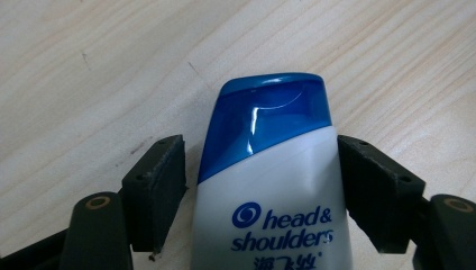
From this vantage point, how far off is the blue cap located at (269, 115)? Report lengths in mm. Return JSON. -> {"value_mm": 83}
Along the viewing direction, how far away is the bottle located at (275, 214)? Report lengths in mm. Return JSON. -> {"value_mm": 77}
Set the gripper width for the blue cap located at (269, 115): how wide is it? Report lengths in mm. Return JSON. -> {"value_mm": 27}
The blue cap located at (269, 115) — how long is it? Report lengths in mm. Return JSON. -> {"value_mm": 46}
what is distance between the blue cap located at (269, 115) and the bottle located at (275, 214)
Report lengths in mm. Return JSON. -> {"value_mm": 32}
